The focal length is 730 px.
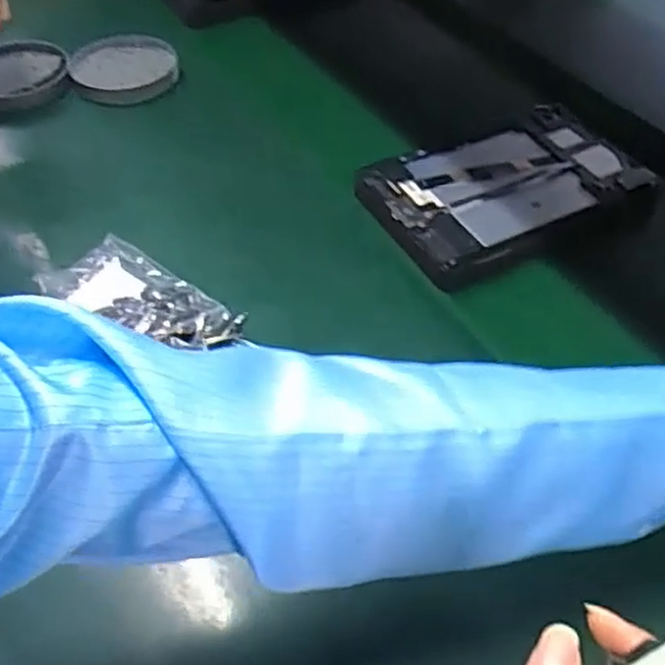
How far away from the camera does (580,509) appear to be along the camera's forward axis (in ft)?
1.062

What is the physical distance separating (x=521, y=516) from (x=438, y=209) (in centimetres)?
37.8

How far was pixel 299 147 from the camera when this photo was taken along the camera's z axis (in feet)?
2.506

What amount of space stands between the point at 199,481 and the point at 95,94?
65.1 cm

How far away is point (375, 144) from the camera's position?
72.2 centimetres

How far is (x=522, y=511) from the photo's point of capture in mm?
315

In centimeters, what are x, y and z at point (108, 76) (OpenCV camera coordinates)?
(-25.0, -28.6, 82.6)

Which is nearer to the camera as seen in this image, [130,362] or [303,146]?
[130,362]

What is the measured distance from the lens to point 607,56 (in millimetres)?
980

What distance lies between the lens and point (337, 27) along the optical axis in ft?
3.156

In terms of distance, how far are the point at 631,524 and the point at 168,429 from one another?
221 millimetres

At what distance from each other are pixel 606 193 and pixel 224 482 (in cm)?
51.8

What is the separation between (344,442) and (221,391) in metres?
0.052

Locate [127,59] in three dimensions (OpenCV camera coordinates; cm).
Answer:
(-23.2, -30.9, 83.7)

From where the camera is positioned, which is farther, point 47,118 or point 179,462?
point 47,118

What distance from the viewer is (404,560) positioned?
321mm

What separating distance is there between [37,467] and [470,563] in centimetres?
19.4

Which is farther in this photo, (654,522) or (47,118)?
(47,118)

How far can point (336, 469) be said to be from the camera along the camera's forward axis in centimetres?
28.1

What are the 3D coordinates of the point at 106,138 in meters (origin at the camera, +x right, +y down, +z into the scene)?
(-0.233, -0.200, 0.762)

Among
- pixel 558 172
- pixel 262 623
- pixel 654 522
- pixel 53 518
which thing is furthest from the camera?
pixel 558 172

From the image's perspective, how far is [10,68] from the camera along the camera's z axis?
0.835 metres

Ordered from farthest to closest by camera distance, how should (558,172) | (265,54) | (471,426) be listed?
(265,54) → (558,172) → (471,426)
